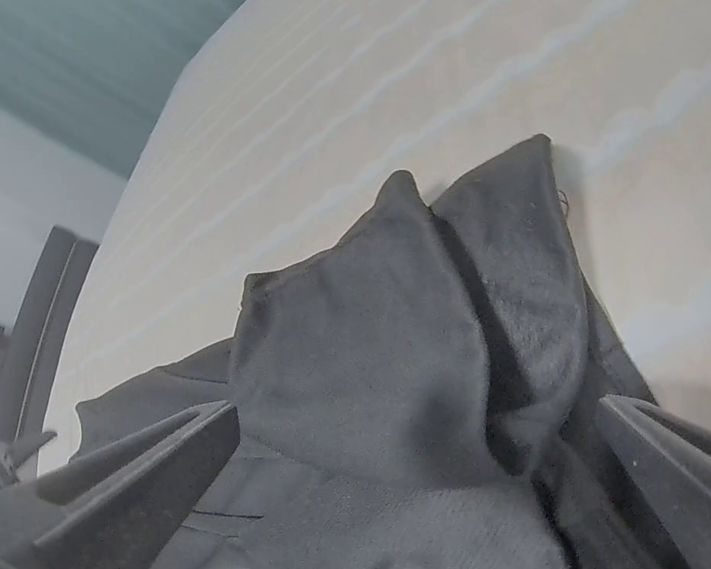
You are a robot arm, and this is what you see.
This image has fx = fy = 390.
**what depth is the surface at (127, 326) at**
It's about 516 millimetres away.

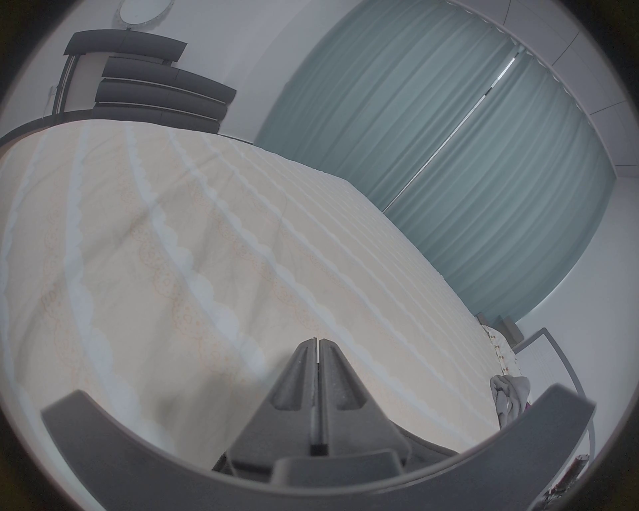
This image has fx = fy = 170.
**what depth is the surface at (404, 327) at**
It's about 244 millimetres away.

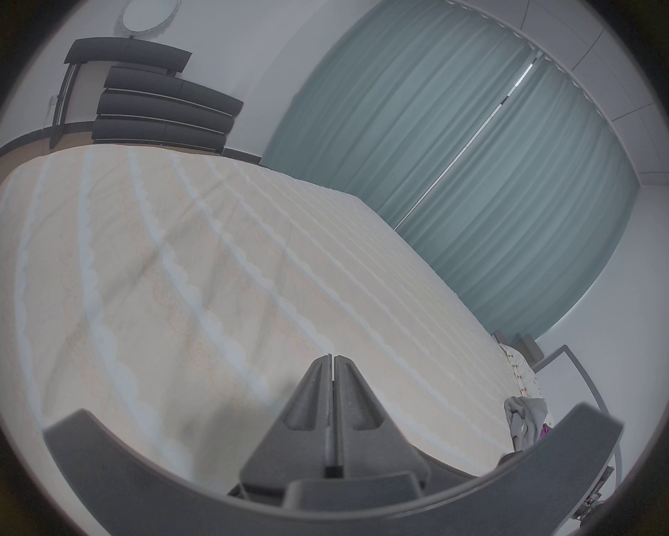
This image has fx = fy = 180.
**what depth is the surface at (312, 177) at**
It's about 1622 millimetres away.

